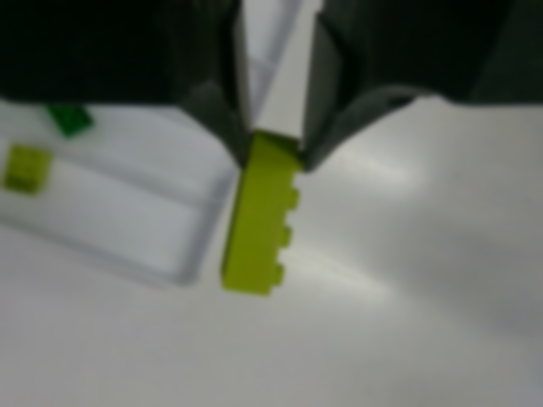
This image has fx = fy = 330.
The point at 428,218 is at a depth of 16.9 inches.
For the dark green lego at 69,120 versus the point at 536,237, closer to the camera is the dark green lego at 69,120.
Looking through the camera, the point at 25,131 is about 13.4 inches away.
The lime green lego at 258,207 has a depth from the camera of 5.1 inches.
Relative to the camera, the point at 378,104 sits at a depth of 3.0 inches.
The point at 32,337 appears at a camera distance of 13.6 inches.
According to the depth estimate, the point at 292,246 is 15.6 inches from the camera.
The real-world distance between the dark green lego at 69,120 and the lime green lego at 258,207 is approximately 11.5 inches.
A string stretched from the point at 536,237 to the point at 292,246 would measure 13.9 inches.
